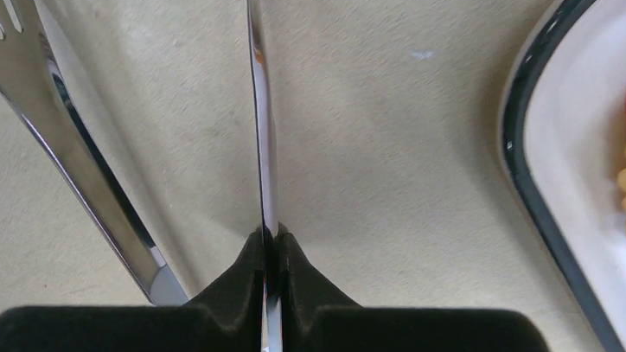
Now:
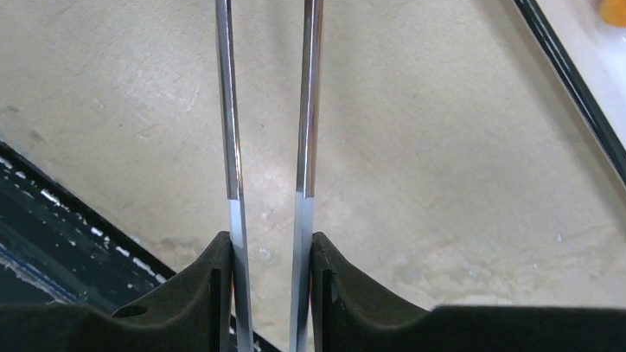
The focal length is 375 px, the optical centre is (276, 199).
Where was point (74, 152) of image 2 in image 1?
out of view
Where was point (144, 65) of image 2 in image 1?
[65, 232]
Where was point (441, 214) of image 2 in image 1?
out of view
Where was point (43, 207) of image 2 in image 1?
out of view
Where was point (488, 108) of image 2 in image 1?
[483, 284]
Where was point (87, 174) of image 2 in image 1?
hidden
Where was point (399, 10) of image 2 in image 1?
[391, 194]
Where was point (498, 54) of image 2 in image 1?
[502, 239]
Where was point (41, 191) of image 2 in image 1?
out of view
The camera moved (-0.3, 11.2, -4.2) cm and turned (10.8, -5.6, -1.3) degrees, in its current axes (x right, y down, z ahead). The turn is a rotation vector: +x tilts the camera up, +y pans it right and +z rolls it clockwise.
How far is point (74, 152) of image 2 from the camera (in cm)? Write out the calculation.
Match in image 1: out of view, so can't triangulate
Depth ≈ 22.3 cm
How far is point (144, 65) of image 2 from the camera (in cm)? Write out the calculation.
Match in image 1: (65, 232)
Lens distortion: small
With the camera's turn undone = (65, 232) rotated by (-10.8, 5.6, 1.3) degrees = (104, 297)
Parallax in y = 297 − 65 = 232 px
Pixels from centre = 297 − 199 = 98 px
Depth = (focal length × move down − pixels from centre × move ahead) / parallax = (375 × 11.2 − 98 × (-4.2)) / 232 = (4200 − (-411.6)) / 232 = 4611.6 / 232 = 19.9 cm
